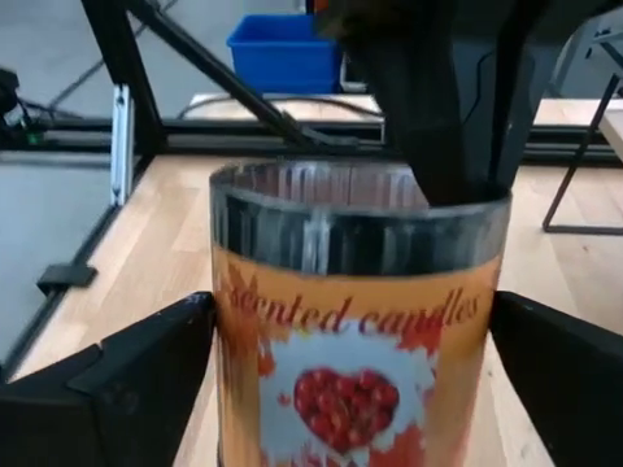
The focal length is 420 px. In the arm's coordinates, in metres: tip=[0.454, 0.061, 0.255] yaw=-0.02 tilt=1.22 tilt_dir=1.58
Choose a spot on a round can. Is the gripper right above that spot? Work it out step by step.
Round can: pixel (354, 271)
Where the gripper would land: below the picture
Offset right in the picture ≈ 0.000 m
Offset up in the picture ≈ -0.016 m (as if seen from straight overhead; perspective puts the point's pixel above the landing spot)
Picture right, in the arm's axes = (cos(yaw), sin(yaw)) = (cos(-0.02), sin(-0.02)) = (1.000, -0.020)
Picture up, in the arm's axes = (-sin(yaw), cos(yaw)) = (0.020, 1.000)
Move = offset right × picture right + offset up × picture up = 0.000 × (1.000, -0.020) + (-0.016) × (0.020, 1.000) = (0.000, -0.016) m
Goal = tip + move = (0.454, 0.061) + (0.000, -0.016) = (0.454, 0.045) m
Length of the move = √(0.000² + (-0.016)²) = 0.016 m
Lined up (within 0.02 m)? 0.016 < 0.02, so yes
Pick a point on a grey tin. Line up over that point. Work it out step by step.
Grey tin: pixel (314, 218)
Where the gripper would land: below the picture
Offset right in the picture ≈ -0.007 m
Offset up in the picture ≈ -0.011 m (as if seen from straight overhead; perspective puts the point's pixel above the landing spot)
Picture right, in the arm's axes = (cos(yaw), sin(yaw)) = (cos(-0.02), sin(-0.02)) = (1.000, -0.020)
Picture up, in the arm's axes = (-sin(yaw), cos(yaw)) = (0.020, 1.000)
Move = offset right × picture right + offset up × picture up = -0.007 × (1.000, -0.020) + (-0.011) × (0.020, 1.000) = (-0.007, -0.011) m
Goal = tip + move = (0.454, 0.061) + (-0.007, -0.011) = (0.447, 0.050) m
Length of the move = √((-0.007)² + (-0.011)²) = 0.013 m
Lined up to begin with (within 0.02 m)? 0.013 < 0.02, so yes
